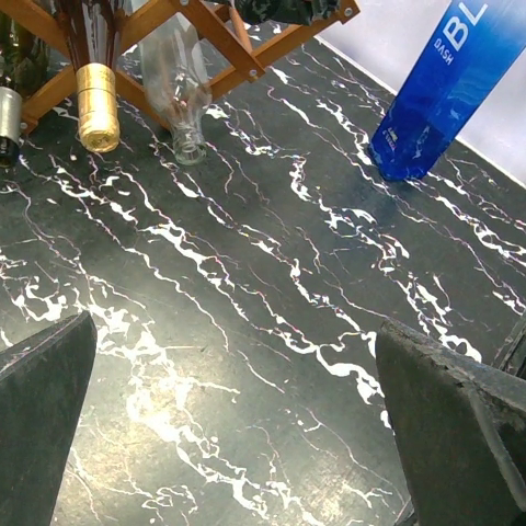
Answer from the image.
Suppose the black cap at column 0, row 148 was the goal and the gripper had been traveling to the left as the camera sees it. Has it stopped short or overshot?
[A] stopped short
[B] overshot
A

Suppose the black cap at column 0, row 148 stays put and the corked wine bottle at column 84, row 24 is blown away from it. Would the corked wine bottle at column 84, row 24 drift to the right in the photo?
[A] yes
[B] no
A

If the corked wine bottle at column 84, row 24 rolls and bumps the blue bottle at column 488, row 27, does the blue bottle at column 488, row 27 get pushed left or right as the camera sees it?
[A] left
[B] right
B

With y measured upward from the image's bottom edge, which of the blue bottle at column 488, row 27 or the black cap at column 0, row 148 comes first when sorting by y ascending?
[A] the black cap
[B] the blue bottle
A

